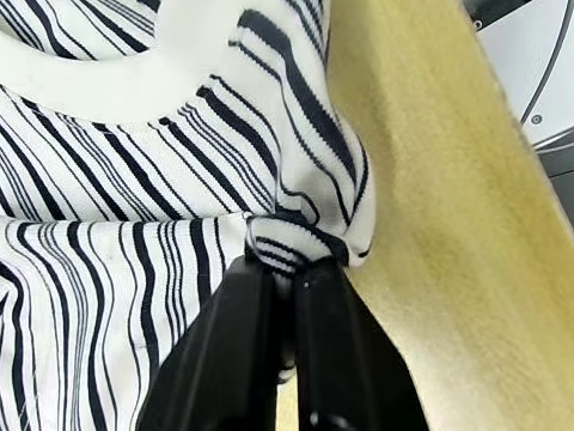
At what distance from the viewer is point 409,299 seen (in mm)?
117

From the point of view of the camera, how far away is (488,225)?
106mm

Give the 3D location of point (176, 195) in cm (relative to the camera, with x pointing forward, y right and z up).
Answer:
(11.4, -3.4, 0.6)

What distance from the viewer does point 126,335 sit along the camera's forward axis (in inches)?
4.90

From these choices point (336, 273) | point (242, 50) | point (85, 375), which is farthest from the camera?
point (85, 375)

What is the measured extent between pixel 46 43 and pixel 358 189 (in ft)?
0.378

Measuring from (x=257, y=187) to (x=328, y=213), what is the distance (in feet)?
0.079

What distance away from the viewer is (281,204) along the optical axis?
89 millimetres

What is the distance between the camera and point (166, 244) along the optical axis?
11.5 cm

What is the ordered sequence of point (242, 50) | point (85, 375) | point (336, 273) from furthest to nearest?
point (85, 375) > point (242, 50) > point (336, 273)

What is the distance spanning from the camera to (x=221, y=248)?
11.0 cm

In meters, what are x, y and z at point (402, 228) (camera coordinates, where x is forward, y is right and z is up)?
(0.112, 0.036, -0.004)

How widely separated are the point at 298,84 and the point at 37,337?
5.26 inches

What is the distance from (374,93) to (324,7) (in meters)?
0.031

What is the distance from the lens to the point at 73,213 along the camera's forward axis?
0.423 feet

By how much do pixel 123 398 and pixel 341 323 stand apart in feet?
0.343

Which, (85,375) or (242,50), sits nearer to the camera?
(242,50)

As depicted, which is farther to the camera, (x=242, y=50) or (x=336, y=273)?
(x=242, y=50)

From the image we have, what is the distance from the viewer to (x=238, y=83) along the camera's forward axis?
0.100 metres

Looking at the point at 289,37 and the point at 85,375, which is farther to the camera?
the point at 85,375

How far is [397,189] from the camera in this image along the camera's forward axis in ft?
0.361

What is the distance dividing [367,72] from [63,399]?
0.509 feet

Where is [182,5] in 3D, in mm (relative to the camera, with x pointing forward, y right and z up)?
(100, -27, 55)
